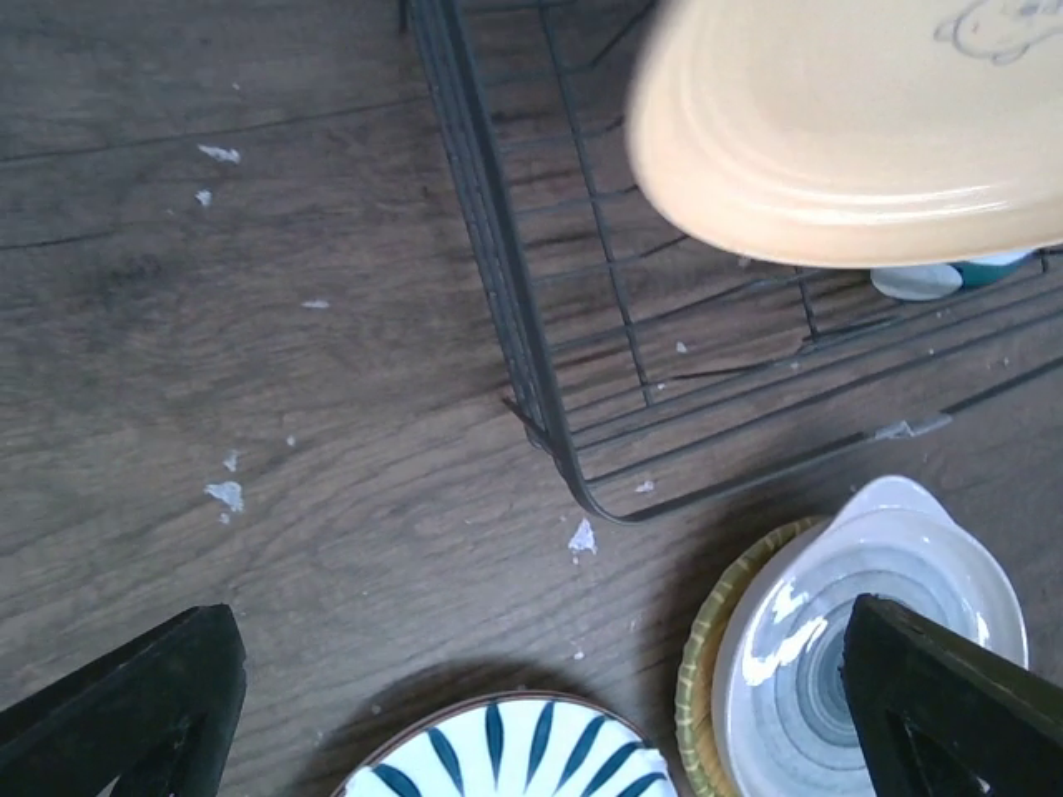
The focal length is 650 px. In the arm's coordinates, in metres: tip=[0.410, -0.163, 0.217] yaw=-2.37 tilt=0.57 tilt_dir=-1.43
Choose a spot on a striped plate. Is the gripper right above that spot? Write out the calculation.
Striped plate: pixel (525, 743)
Going straight down, the gripper lands at: (379, 490)
Error right in the picture ≈ 0.065 m
Error up in the picture ≈ -0.121 m
Picture right, in the arm's axes = (cos(yaw), sin(yaw)) = (cos(-2.37), sin(-2.37)) = (-0.717, -0.697)
Picture up, in the arm's axes = (-sin(yaw), cos(yaw)) = (0.697, -0.717)
Move = error right · picture right + error up · picture up = 0.065 · (-0.717, -0.697) + (-0.121) · (0.697, -0.717) = (-0.131, 0.041) m
New position = tip + move = (0.410, -0.163) + (-0.131, 0.041) = (0.279, -0.122) m
Distance to move = √((-0.131)² + 0.041²) = 0.137 m
Lined up (within 0.02 m)? 0.137 ≥ 0.02, so no
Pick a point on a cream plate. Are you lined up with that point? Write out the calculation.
Cream plate: pixel (857, 133)
Going straight down, the gripper lands at: (379, 490)
Error right in the picture ≈ 0.108 m
Error up in the picture ≈ 0.108 m
Picture right, in the arm's axes = (cos(yaw), sin(yaw)) = (cos(-2.37), sin(-2.37)) = (-0.717, -0.697)
Picture up, in the arm's axes = (-sin(yaw), cos(yaw)) = (0.697, -0.717)
Move = error right · picture right + error up · picture up = 0.108 · (-0.717, -0.697) + 0.108 · (0.697, -0.717) = (-0.002, -0.153) m
New position = tip + move = (0.410, -0.163) + (-0.002, -0.153) = (0.408, -0.316) m
Distance to move = √((-0.002)² + (-0.153)²) = 0.153 m
Lined up (within 0.02 m)? 0.153 ≥ 0.02, so no
